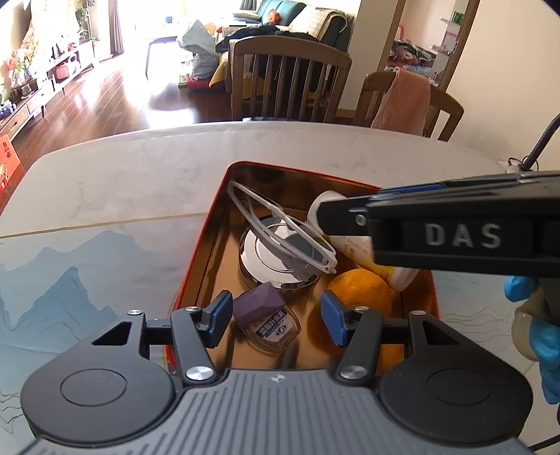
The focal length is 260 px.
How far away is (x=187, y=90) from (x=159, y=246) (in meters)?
2.404

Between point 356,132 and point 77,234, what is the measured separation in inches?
17.15

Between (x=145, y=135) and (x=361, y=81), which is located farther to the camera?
(x=361, y=81)

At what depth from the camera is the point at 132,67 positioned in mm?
2539

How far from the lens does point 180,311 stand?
101 mm

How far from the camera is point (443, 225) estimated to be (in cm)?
6.2

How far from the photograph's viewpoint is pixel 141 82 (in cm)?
221.4

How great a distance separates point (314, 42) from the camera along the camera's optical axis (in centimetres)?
77.7

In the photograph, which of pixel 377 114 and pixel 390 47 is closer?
pixel 377 114

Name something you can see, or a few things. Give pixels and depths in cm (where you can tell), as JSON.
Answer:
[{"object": "purple cap", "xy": [254, 304], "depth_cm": 17.6}, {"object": "marble table", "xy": [140, 175], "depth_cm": 28.9}, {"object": "blue mountain-print mat", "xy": [70, 280], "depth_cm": 19.5}, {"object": "round silver compact", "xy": [266, 259], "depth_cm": 20.8}, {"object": "yellow-white tube", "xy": [353, 245], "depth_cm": 20.1}, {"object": "red tin", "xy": [206, 245]}]

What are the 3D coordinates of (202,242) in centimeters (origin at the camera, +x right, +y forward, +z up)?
(-5.3, 18.3, -0.7)

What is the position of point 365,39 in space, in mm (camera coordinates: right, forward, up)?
(629, 1423, 1386)

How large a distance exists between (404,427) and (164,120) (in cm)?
213.3

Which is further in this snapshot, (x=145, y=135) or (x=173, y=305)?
(x=145, y=135)

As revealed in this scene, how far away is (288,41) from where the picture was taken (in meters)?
0.778

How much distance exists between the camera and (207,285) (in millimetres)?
208

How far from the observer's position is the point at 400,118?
783 millimetres

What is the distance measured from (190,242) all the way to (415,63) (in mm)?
3497
